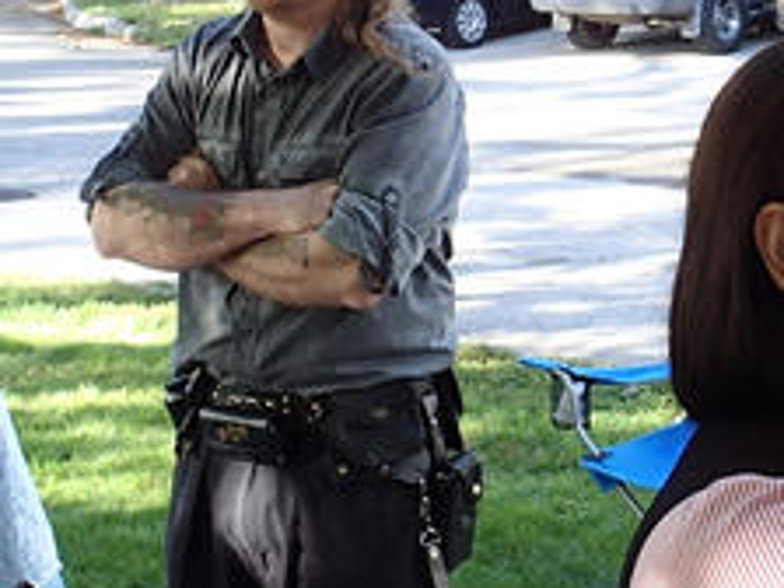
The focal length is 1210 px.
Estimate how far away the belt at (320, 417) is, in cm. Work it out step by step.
Edge pixels: (185, 420), (422, 426)
Actual size ~ 34.3 cm
Size in pixels = sqrt((422 - 185)**2 + (426 - 420)**2) = 237 px
Distance from the camera = focal length * actual size / size in pixels = 1210 * 34.3 / 237 = 175.1 cm
